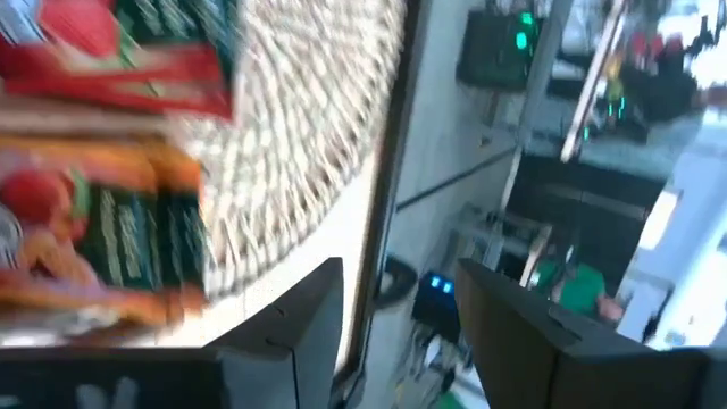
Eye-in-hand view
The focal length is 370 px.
Question: What is the depth value of the spot at [282, 263]? Tell me briefly.
Answer: That's 0.31 m.

Question: What is the depth value of the spot at [479, 130]? Tell me briefly.
Answer: That's 2.89 m.

Question: What is the depth value of the spot at [533, 157]? Tell me briefly.
Answer: That's 3.49 m.

Question: What is the depth value of the spot at [585, 28]? Tell me briefly.
Answer: That's 2.25 m.

Question: What is the depth value of the spot at [198, 228]? Tell me briefly.
Answer: That's 0.14 m.

Question: What is the depth value of the spot at [344, 203]? Tell me briefly.
Answer: That's 0.37 m.

Question: please estimate depth for the spot at [563, 76]
Tell me briefly.
Answer: Looks like 2.40 m.

